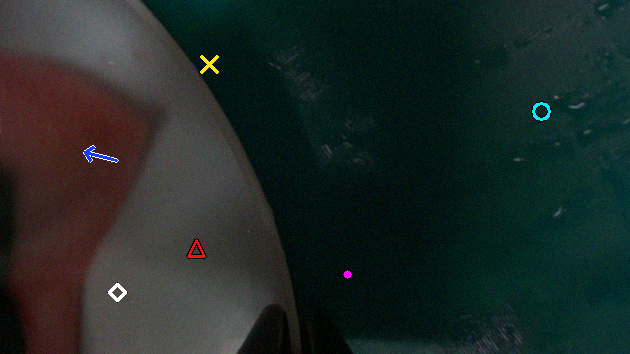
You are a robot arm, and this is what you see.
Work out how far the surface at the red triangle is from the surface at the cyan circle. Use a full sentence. The direct distance between the surface at the red triangle and the surface at the cyan circle works out to 2.7in.
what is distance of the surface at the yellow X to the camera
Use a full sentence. In camera coordinates, the surface at the yellow X has a depth of 3.5in.
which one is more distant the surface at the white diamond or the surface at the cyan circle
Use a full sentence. Of the surface at the white diamond and the surface at the cyan circle, the camera is farther from the surface at the white diamond.
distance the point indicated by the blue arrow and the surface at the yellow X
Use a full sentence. A string stretched from the point indicated by the blue arrow to the surface at the yellow X would measure 1.3in.
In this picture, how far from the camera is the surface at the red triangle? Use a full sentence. The camera sees the surface at the red triangle at a depth of 3.9in.
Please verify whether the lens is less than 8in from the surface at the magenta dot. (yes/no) yes
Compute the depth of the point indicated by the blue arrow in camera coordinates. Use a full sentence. The range from the camera to the point indicated by the blue arrow is 3.9in.
